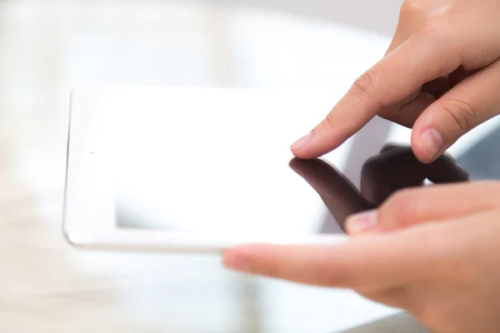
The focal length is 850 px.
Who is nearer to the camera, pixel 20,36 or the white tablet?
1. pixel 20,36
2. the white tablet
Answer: 2
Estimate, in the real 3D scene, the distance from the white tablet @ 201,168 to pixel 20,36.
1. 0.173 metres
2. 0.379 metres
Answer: 1
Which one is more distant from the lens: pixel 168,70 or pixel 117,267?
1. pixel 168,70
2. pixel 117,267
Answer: 1
